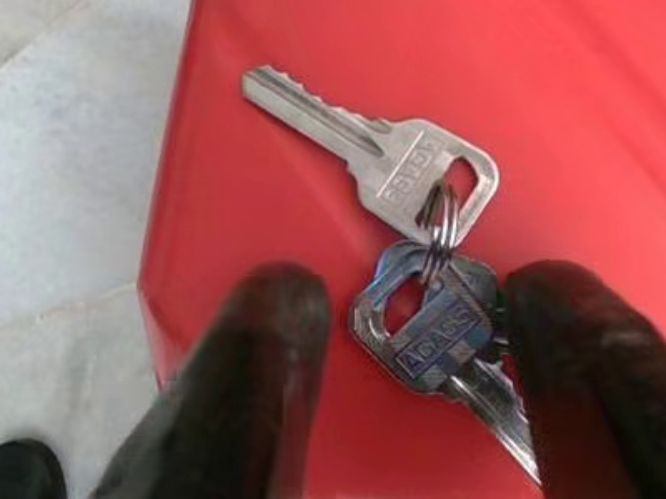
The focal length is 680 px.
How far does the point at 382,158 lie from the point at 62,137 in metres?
0.543

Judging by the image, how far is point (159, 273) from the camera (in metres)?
0.121

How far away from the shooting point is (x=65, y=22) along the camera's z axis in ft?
1.992

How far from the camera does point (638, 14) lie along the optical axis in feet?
0.374

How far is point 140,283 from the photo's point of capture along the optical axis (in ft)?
0.406

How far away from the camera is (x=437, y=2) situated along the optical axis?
11.8cm

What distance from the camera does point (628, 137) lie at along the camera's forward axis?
4.40 inches

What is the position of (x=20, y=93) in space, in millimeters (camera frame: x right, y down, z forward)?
(-271, -136, 604)

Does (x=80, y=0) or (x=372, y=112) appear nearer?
(x=372, y=112)

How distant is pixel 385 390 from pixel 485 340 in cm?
1.9

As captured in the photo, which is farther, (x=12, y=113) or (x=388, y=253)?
(x=12, y=113)

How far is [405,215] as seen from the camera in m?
0.111

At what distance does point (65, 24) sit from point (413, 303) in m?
0.590

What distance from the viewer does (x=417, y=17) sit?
0.117 m

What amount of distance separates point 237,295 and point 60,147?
55.5 cm

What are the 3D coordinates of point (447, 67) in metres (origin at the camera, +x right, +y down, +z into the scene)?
(0.020, -0.032, 0.115)

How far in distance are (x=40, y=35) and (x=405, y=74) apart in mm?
584

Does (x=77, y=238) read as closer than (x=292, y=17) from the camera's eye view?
No

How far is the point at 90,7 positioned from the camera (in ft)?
1.987

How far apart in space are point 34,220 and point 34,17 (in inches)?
7.23

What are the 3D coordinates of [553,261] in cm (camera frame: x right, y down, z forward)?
(3.2, 0.2, 9.5)
